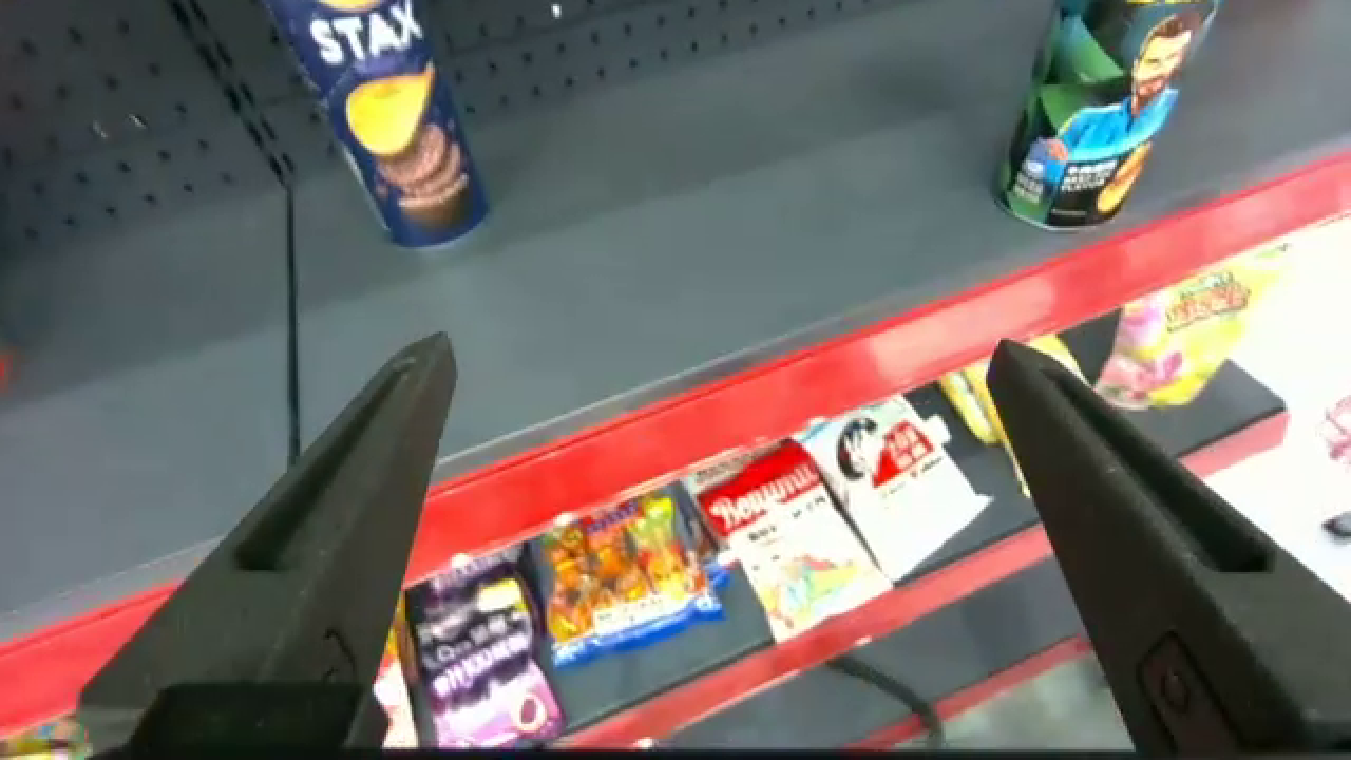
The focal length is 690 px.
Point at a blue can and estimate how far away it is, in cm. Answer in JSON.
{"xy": [359, 41], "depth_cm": 30.8}
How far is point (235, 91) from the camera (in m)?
0.426
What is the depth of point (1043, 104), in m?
0.324
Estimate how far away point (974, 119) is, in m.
0.420
